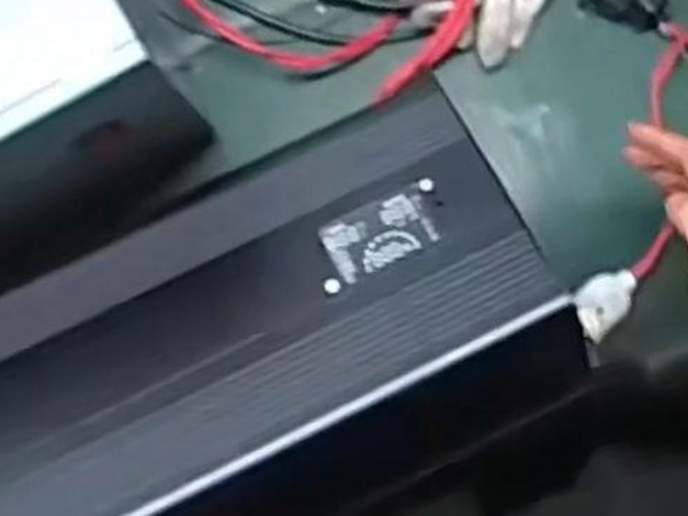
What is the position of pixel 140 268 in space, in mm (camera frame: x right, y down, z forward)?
(-116, 4, 610)

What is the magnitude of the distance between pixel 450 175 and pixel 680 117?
241mm

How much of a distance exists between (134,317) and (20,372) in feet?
0.22

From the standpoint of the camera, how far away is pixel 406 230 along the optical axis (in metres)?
0.56

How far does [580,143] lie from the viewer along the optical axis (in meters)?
0.70

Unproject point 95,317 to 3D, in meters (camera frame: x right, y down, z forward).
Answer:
(-0.139, 0.032, 0.605)

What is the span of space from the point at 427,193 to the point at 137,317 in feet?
0.60

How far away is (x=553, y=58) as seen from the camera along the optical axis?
27.99 inches

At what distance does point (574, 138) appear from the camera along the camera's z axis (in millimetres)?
697

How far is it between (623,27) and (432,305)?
28.9 cm

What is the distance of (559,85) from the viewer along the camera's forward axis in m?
0.71

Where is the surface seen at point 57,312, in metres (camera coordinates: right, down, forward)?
(-0.161, 0.029, 0.605)

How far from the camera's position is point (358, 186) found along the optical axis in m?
0.59

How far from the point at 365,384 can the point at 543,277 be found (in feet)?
0.35

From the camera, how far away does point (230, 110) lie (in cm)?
72.2

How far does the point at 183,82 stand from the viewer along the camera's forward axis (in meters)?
0.72

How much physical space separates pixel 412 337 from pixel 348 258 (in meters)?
0.06

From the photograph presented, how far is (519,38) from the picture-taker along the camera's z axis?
697mm
